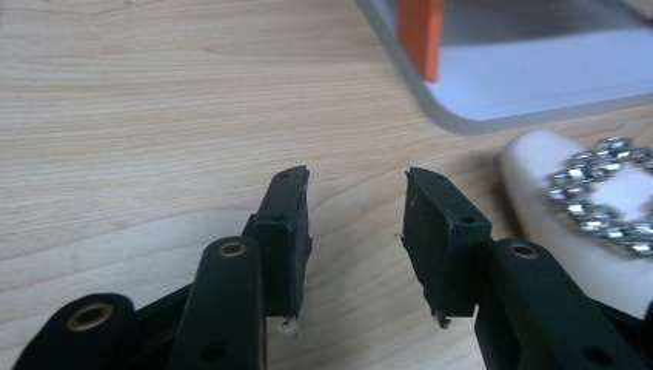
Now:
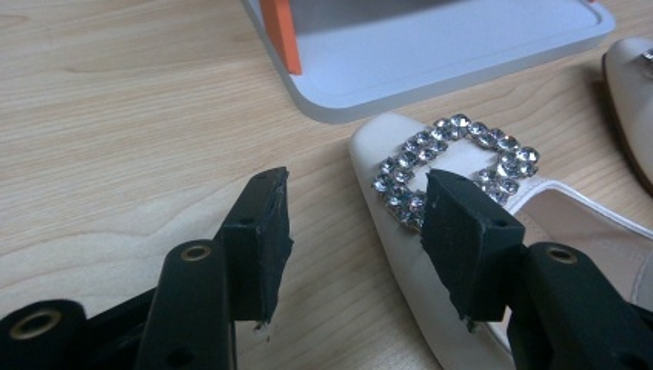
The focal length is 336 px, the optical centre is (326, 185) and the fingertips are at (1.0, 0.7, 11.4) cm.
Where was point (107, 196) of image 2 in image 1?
[253, 175]
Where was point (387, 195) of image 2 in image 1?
[566, 204]
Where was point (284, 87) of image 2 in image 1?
[411, 93]
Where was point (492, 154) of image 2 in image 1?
out of view
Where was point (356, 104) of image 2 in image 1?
[491, 118]
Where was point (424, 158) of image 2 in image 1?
[596, 175]
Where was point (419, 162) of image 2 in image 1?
[594, 179]
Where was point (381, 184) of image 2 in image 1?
[558, 194]
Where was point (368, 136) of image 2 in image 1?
[527, 148]
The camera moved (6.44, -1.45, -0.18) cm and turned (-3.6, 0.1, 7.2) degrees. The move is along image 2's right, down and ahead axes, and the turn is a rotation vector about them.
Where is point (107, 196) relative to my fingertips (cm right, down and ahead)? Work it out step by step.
Same point in image 1: (253, 175)
Lens distortion: small
Corrected for the turn = (253, 175) rotated by (3.6, -0.1, -7.2) degrees = (250, 163)
Disparity in x = 250 - 107 = 143 px
Pixels from centre = 250 - 326 = -76 px
Depth = (focal length · move right - pixels from centre · move ahead) / disparity = (336 · 6.44 - (-76) · (-0.18)) / 143 = (2163.84 - 13.68) / 143 = 2150.16 / 143 = 15.0 cm
Right of the camera = (x - centre x) · depth / focal length = (107 - 326) · 15.0 / 336 = -9.8 cm
Down from the camera = (y - centre y) · depth / focal length = (196 - 185) · 15.0 / 336 = 0.5 cm
Offset = (right, down, depth) - fingertips = (-9.8, 0.5, 15.0) - (1.0, 0.7, 11.4) = (-10.8, -0.2, 3.6) cm
Between the fingers? no
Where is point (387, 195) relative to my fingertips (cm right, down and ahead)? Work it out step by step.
Same point in image 1: (566, 204)
Lens distortion: small
Corrected for the turn = (566, 204) rotated by (3.6, -0.1, -7.2) degrees = (565, 153)
Disparity in x = 565 - 387 = 178 px
Pixels from centre = 565 - 326 = 239 px
Depth = (focal length · move right - pixels from centre · move ahead) / disparity = (336 · 6.44 - 239 · (-0.18)) / 178 = (2163.84 - (-43.02)) / 178 = 2206.86 / 178 = 12.4 cm
Right of the camera = (x - centre x) · depth / focal length = (387 - 326) · 12.4 / 336 = 2.3 cm
Down from the camera = (y - centre y) · depth / focal length = (195 - 185) · 12.4 / 336 = 0.4 cm
Offset = (right, down, depth) - fingertips = (2.3, 0.4, 12.4) - (1.0, 0.7, 11.4) = (1.3, -0.3, 1.0) cm
Between the fingers? maybe
